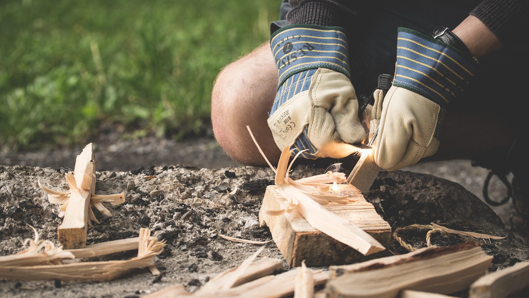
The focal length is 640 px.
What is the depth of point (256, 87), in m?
1.050
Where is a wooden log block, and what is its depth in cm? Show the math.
Location: (314, 239)
Edge pixels: (261, 225), (390, 231)
Size in the image = sqrt((390 - 261)**2 + (231 - 225)**2) = 129 px
Real size ~ 15.8 cm
Depth = focal length * real size / size in the image = 640 * 15.8 / 129 = 78.4 cm
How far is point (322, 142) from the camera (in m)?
0.881
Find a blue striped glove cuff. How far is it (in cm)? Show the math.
Location: (431, 67)
Edge pixels: (397, 47), (466, 86)
Size in the image = sqrt((466 - 397)**2 + (86 - 47)**2) = 79 px
Real size ~ 10.6 cm
Depth = focal length * real size / size in the image = 640 * 10.6 / 79 = 85.9 cm
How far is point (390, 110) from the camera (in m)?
0.850
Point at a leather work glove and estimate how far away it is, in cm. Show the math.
Location: (420, 96)
Edge pixels: (390, 169), (446, 29)
Size in the image = sqrt((446 - 390)**2 + (169 - 29)**2) = 151 px
Real size ~ 20.3 cm
Depth = focal length * real size / size in the image = 640 * 20.3 / 151 = 86.0 cm
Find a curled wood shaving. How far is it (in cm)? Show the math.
Location: (315, 202)
Edge pixels: (246, 127), (373, 252)
Size in the image = sqrt((373 - 246)**2 + (252 - 127)**2) = 178 px
Real size ~ 22.1 cm
Depth = focal length * real size / size in the image = 640 * 22.1 / 178 = 79.5 cm
